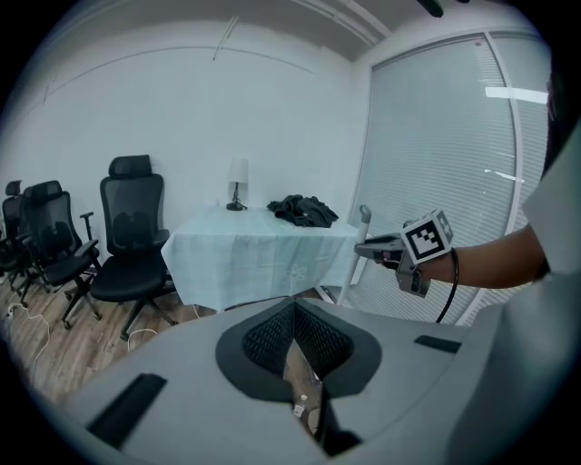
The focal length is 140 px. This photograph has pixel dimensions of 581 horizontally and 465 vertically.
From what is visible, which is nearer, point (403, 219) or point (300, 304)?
point (300, 304)

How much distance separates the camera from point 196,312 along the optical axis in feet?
2.788

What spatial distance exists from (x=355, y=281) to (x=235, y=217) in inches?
40.74

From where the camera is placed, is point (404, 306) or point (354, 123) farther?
point (354, 123)

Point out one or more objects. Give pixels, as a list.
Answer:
- bottle (299,411)

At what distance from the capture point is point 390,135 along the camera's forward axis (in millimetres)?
774

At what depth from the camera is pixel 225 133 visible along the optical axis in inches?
32.97

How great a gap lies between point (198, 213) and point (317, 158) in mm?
1070

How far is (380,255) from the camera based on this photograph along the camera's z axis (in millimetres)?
251

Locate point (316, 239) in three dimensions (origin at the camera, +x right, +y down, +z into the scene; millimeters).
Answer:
(134, 49, 751)

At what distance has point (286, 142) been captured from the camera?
1.026 metres

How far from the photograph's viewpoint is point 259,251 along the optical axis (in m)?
0.638

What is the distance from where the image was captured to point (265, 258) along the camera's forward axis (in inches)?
26.23

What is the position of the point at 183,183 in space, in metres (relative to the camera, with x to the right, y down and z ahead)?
(-0.819, -0.353, 0.849)

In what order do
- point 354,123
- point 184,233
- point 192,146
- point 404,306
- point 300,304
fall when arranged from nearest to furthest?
1. point 300,304
2. point 184,233
3. point 404,306
4. point 192,146
5. point 354,123

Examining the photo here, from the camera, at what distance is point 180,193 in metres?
0.861

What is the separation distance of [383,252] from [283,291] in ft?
2.276

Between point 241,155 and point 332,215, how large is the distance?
910 mm
